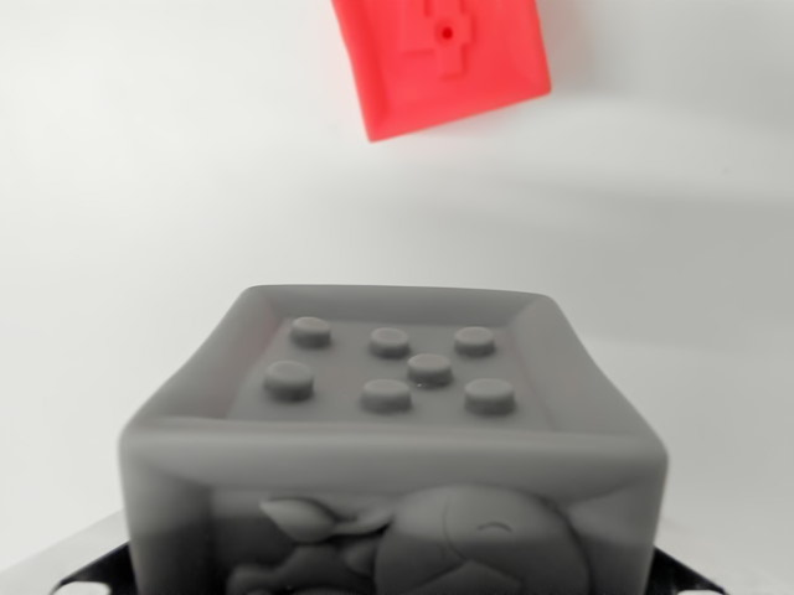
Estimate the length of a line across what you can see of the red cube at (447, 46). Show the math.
True size ≈ 5.2 cm
Edges: (354, 70), (538, 24)
Size in the image = √((538 − 354)² + (70 − 24)²) = 190 px
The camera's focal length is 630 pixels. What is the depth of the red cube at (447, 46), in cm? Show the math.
Distance = focal length × true size ÷ size in the image = 630 × 5.2 ÷ 190 = 17.2 cm
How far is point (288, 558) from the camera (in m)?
0.071
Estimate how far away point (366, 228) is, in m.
0.240
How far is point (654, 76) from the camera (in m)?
0.223
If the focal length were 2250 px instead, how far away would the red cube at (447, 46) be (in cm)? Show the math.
Distance = focal length × true size ÷ size in the image = 2250 × 5.2 ÷ 190 = 61.6 cm
